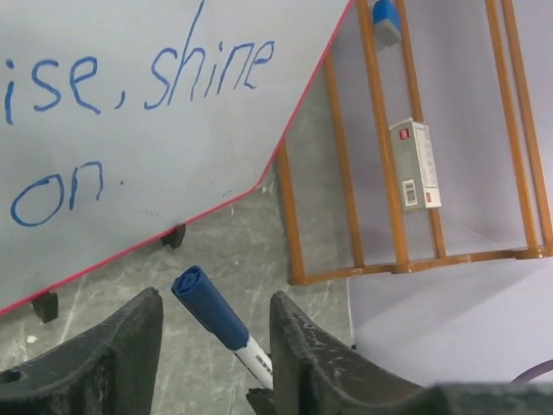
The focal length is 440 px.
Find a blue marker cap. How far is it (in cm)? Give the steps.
Position in the image: (193, 288)
Edges: (198, 321), (225, 300)
Apparent span = √((225 - 198)² + (321 - 300)²) = 34 px
Physical span ≈ 1.2 cm
Depth = focal length × physical span / apparent span = 440 × 1.2 / 34 = 15.5 cm
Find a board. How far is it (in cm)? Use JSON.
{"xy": [28, 130], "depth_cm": 24.3}
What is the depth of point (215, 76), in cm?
33.7
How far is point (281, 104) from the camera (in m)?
0.46
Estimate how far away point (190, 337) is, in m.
0.50
